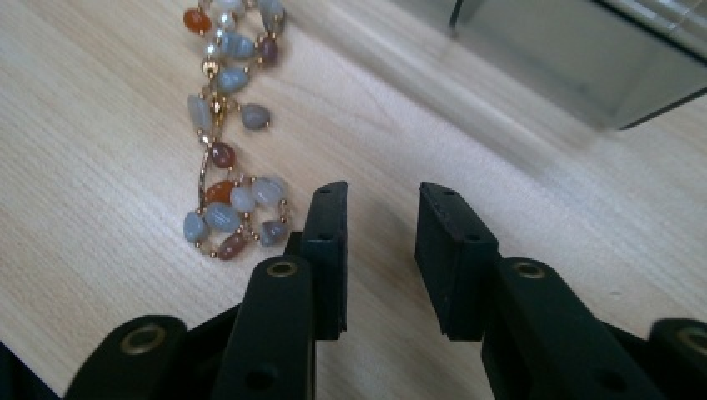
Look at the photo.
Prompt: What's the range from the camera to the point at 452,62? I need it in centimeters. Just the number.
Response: 12.5

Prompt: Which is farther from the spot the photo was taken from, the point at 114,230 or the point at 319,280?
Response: point at 114,230

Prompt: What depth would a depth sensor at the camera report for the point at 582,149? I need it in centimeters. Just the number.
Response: 11.9

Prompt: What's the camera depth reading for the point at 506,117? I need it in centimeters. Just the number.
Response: 12.2

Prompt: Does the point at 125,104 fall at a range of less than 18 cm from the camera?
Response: Yes

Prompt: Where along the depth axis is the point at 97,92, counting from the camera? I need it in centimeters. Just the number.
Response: 12.9

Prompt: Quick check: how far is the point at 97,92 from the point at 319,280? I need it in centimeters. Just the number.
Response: 11.5

